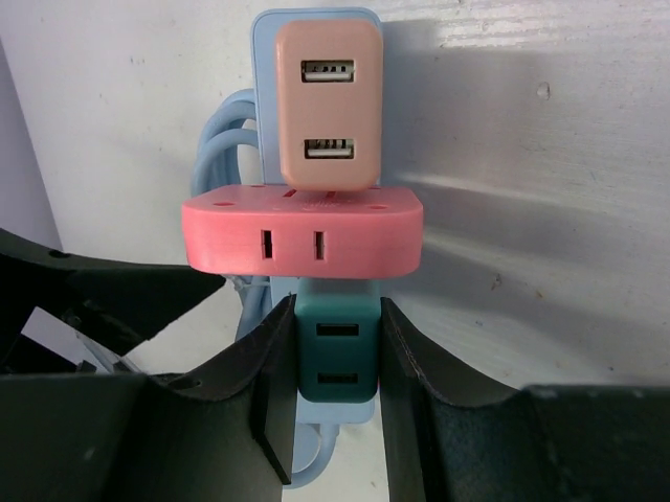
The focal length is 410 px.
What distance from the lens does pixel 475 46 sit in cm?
13.0

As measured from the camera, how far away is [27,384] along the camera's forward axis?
0.035 meters

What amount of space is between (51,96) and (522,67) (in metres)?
0.489

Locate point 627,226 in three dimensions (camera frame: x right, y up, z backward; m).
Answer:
(0.082, 0.009, -0.117)

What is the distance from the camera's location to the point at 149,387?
3.4 centimetres

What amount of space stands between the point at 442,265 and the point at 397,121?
0.192 feet

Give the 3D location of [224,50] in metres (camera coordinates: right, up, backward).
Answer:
(-0.062, 0.109, -0.215)

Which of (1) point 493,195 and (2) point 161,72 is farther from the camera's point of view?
(2) point 161,72

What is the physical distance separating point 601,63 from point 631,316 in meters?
0.074

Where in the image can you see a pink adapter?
[305,235]

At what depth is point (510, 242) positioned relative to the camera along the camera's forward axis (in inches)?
5.60

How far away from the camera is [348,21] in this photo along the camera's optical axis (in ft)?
0.307

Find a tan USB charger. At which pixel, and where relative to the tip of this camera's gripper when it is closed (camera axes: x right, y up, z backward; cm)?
(322, 105), offset (-0.3, 5.4, 5.2)

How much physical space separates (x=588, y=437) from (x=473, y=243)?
125mm

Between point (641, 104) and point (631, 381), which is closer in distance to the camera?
point (641, 104)

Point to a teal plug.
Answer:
[335,357]

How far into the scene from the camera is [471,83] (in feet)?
0.442

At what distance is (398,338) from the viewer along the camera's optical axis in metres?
0.102

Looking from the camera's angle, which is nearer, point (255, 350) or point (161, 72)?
point (255, 350)

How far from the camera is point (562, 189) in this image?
0.126 m
